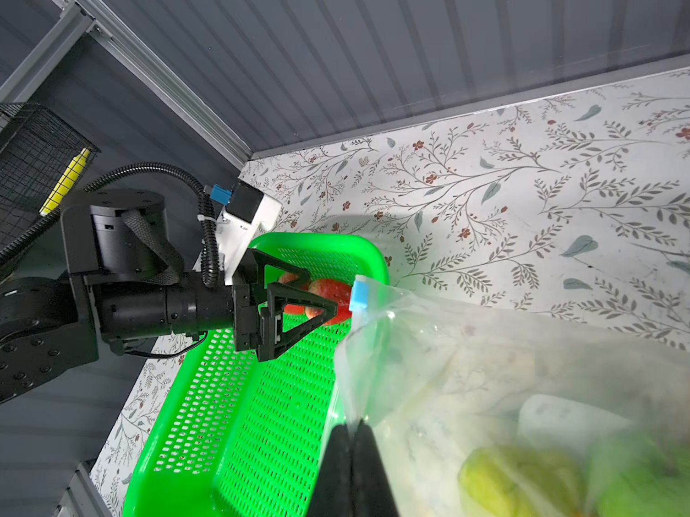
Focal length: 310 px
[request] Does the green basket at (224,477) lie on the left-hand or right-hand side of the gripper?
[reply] Left.
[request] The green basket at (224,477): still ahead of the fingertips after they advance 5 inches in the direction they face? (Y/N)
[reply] Y.
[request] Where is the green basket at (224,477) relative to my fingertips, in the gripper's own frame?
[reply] Left 6.7 inches / down 13.2 inches / forward 7.5 inches.
